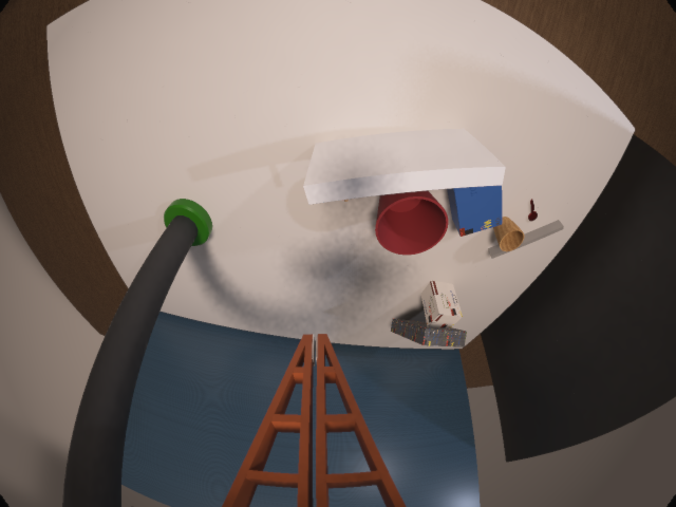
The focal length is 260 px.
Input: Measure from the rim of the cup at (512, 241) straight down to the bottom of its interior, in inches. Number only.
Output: 1.3
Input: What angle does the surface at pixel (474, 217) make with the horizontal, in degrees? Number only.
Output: 0
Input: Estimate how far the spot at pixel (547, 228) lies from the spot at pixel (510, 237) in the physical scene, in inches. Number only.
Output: 3.6
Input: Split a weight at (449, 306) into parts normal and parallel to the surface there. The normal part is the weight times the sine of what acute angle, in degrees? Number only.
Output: 0
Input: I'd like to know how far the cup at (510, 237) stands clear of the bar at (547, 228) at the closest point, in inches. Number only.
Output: 1.0
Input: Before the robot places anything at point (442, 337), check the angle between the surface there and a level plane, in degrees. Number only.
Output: 53
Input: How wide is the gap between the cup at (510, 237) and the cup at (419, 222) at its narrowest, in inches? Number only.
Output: 5.1
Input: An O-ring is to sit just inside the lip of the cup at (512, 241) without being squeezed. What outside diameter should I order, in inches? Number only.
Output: 1.7
